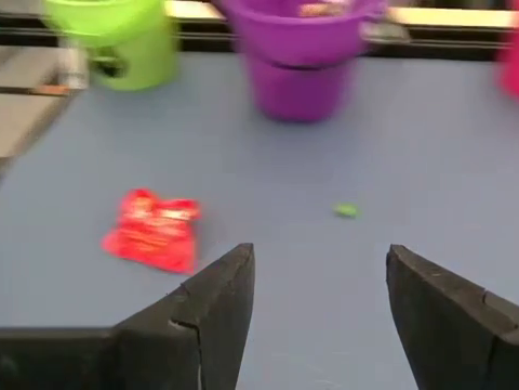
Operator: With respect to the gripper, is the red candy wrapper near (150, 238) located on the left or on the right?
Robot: left
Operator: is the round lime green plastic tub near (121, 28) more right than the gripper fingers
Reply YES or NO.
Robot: NO
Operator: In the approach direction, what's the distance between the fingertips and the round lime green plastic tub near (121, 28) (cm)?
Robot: 33.2 centimetres
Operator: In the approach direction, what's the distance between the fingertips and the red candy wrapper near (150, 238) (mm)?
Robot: 164 millimetres
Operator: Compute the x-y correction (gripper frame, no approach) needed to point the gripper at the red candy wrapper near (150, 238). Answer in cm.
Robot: left by 12.7 centimetres / down by 7.9 centimetres
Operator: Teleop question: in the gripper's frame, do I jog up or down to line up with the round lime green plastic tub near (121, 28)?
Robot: up
